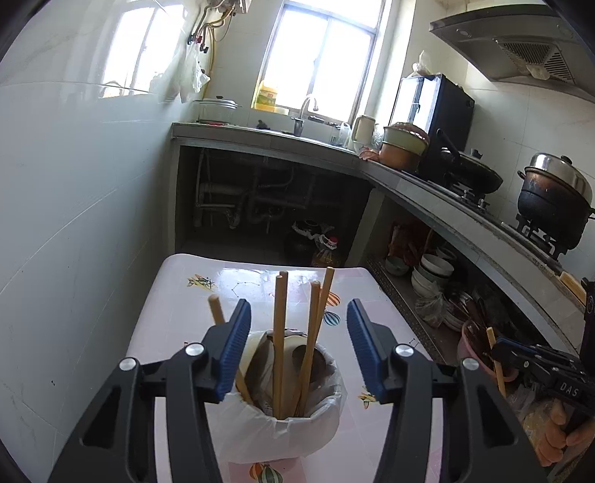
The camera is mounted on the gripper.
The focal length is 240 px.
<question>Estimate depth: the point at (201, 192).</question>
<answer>149.1 cm</answer>
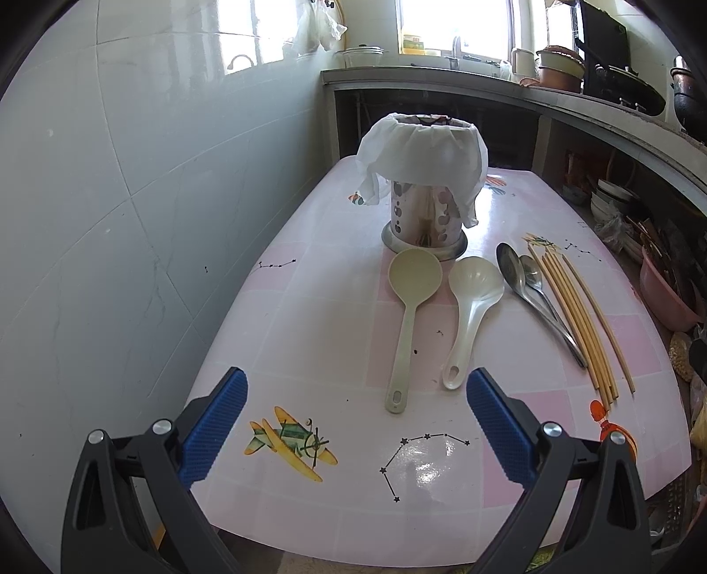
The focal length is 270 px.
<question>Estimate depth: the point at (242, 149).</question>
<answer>58.2 cm</answer>
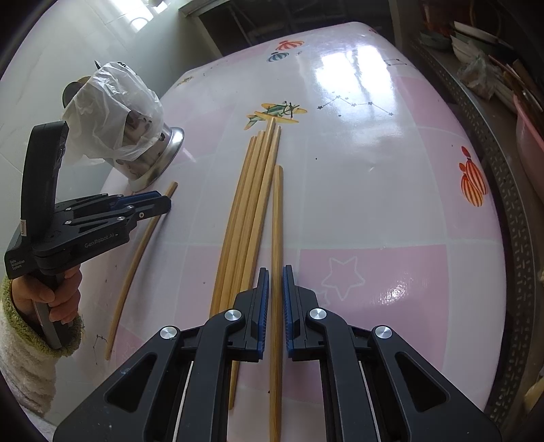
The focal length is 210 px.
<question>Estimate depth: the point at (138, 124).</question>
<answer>18.8 cm</answer>
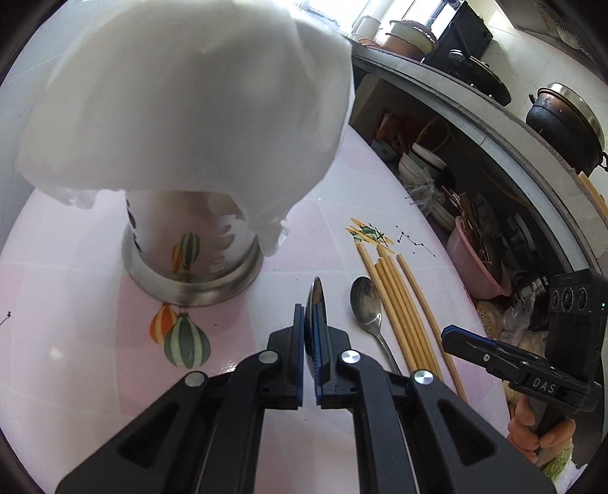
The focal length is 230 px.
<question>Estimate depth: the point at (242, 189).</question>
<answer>6.8 cm</answer>
